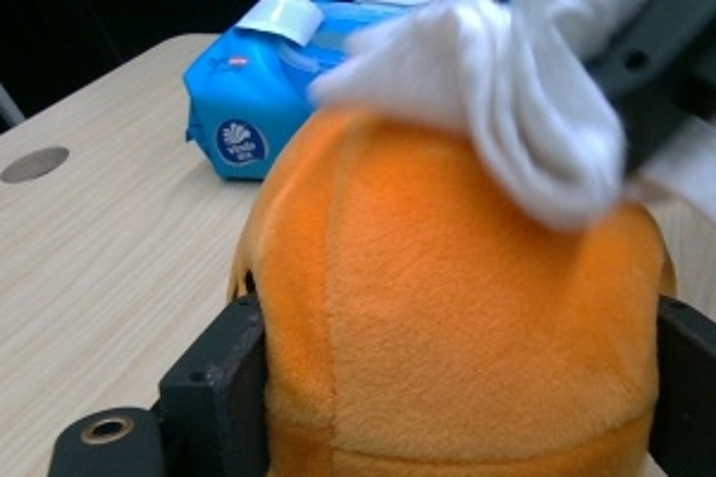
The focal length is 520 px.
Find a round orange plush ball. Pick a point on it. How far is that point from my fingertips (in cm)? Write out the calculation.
Where the fingertips would meet: at (455, 316), depth ≈ 11.2 cm
Round orange plush ball: at (457, 347), depth ≈ 7.1 cm
Forward = object depth − fingertip depth = 7.1 − 11.2 = -4.1 cm
Right of the fingertips ≈ -0.4 cm
Down from the fingertips ≈ 0.2 cm
Straight-line distance = √(forward² + right² + down²) = √((-4.1)² + (-0.4)² + 0.2²) = 4.1 cm
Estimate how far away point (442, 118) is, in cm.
7.8
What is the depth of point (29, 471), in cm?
20.1
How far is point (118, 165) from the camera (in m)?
0.369
